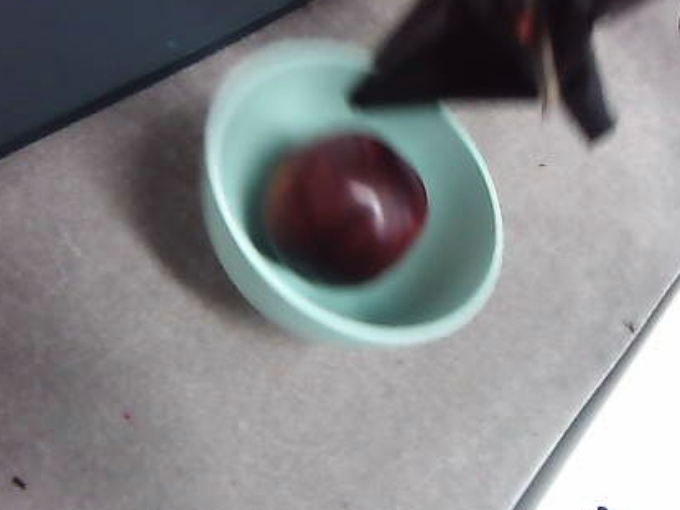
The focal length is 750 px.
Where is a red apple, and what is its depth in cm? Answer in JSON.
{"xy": [346, 206], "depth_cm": 28.8}
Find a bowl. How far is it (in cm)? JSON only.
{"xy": [284, 96], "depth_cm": 31.3}
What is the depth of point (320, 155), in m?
0.29
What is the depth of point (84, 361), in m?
0.29
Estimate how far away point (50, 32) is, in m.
0.32
